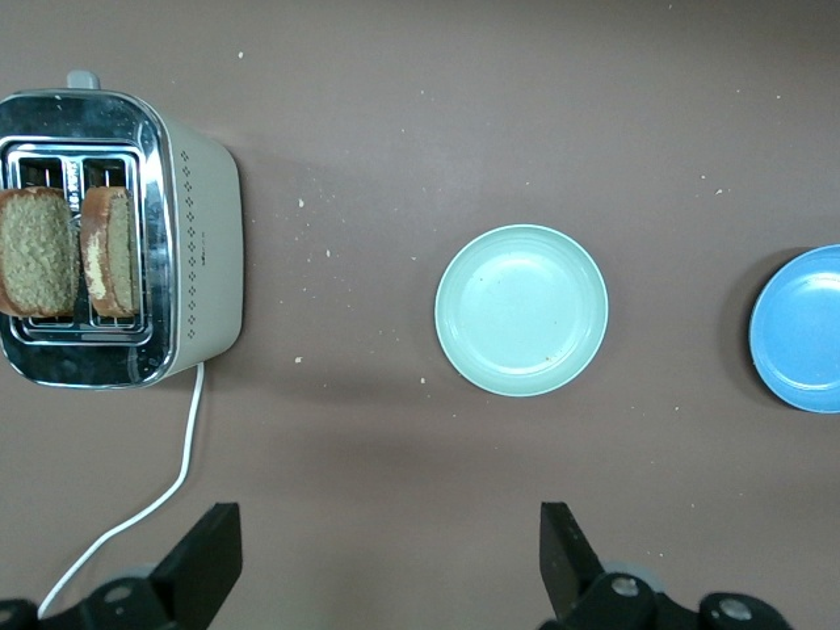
Query: What's the along-axis gap between the gripper tips and the toaster? A rough figure will do.
Result: 26 cm ahead.
Query: Looking at the gripper, is the bread slice at (40, 246) off to its left or its right?
Result: Left, judging by the image.
Query: In gripper-forward terms, how far away is the bread slice at (40, 246) from the tips? A rough figure will do.
Result: Still 25 cm.
Query: sideways + vertical offset from gripper axis to the toaster
A rough figure will do.
Result: Just 26 cm left and 19 cm up.
Query: vertical offset of the bread slice at (40, 246) from the tool axis in the gripper's own frame? A rough figure will do.
Result: Estimate: 10 cm up.
